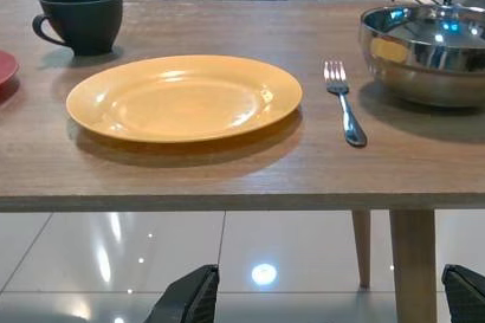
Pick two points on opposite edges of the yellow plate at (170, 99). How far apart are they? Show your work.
Real size ≈ 19.9 cm
Opposite edges: (66, 99), (299, 99)
Size in the image = 299 − 66 = 233 px
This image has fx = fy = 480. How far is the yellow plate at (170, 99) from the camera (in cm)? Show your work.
Distance from the camera = focal length × real size / size in the image = 480 × 19.9 / 233 = 41.0 cm
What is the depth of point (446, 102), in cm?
41.6
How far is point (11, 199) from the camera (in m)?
0.322
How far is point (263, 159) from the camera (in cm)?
36.3
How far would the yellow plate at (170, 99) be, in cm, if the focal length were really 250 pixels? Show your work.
Distance from the camera = focal length × real size / size in the image = 250 × 19.9 / 233 = 21.4 cm
